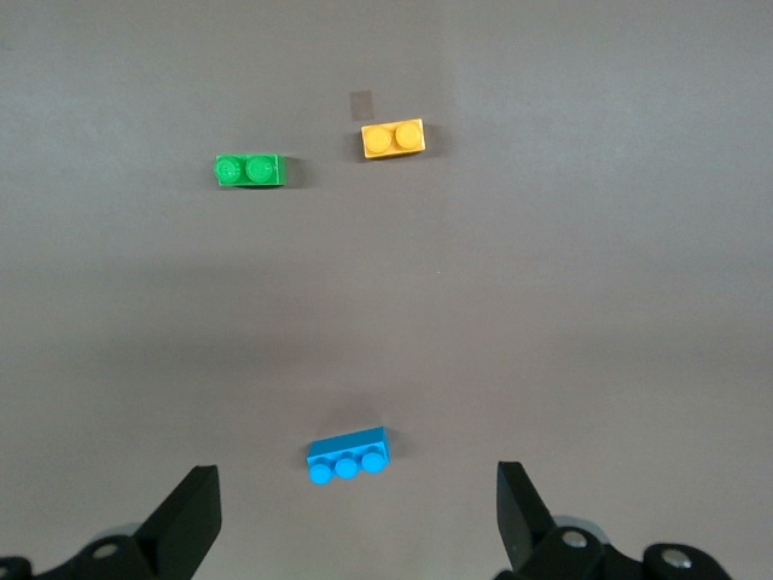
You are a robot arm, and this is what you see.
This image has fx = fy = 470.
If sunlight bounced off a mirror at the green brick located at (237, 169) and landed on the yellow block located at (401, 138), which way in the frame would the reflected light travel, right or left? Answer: right
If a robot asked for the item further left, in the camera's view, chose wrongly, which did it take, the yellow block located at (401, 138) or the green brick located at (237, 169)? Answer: the yellow block
